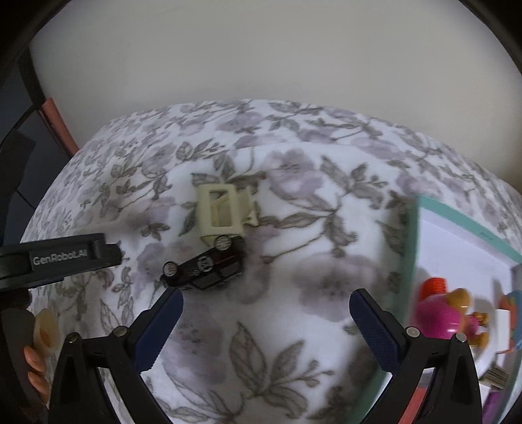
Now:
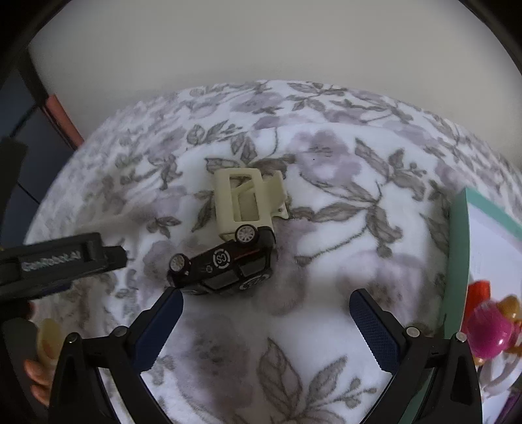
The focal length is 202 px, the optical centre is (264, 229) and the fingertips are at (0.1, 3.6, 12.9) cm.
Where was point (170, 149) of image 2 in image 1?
[161, 164]
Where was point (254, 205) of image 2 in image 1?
[229, 214]
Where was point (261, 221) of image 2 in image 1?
[234, 227]
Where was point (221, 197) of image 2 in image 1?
[202, 208]
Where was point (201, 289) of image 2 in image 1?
[188, 287]
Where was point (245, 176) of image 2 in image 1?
[223, 190]
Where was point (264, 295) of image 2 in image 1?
[235, 288]
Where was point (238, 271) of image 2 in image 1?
[219, 273]
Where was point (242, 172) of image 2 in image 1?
[220, 188]
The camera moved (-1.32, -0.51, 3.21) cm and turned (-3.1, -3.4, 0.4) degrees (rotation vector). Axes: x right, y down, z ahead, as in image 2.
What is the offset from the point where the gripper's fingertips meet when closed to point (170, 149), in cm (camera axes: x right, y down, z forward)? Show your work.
Same point in image 1: (161, 164)
Lens distortion: too large to triangulate
Depth by eye ~ 22.4 cm
Right of the camera ~ -12.0 cm
Down from the camera ~ -10.3 cm
From the fingertips = (right, down, depth) - fingertips = (-12.0, -10.3, 22.4) - (0.1, 3.6, 12.9) = (-12.1, -13.9, 9.5) cm
Is that point where the fingertips would close? no
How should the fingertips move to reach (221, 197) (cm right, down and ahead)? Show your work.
Same point in image 1: (202, 208)
Lens distortion: small
With the camera's turn undone = (202, 208) rotated by (3.1, 3.4, -0.4) degrees = (214, 198)
Shift in x = 214 - 221 = -7 px, too small to triangulate
Depth by eye ~ 12.9 cm
Right of the camera = (x - centre x) * depth / focal length = (221 - 264) * 12.9 / 202 = -2.7 cm
Down from the camera = (y - centre y) * depth / focal length = (197 - 229) * 12.9 / 202 = -2.0 cm
From the fingertips = (right, down, depth) - fingertips = (-2.7, -2.0, 12.9) - (0.1, 3.6, 12.9) = (-2.8, -5.6, 0.0) cm
Is that point where the fingertips would close? no
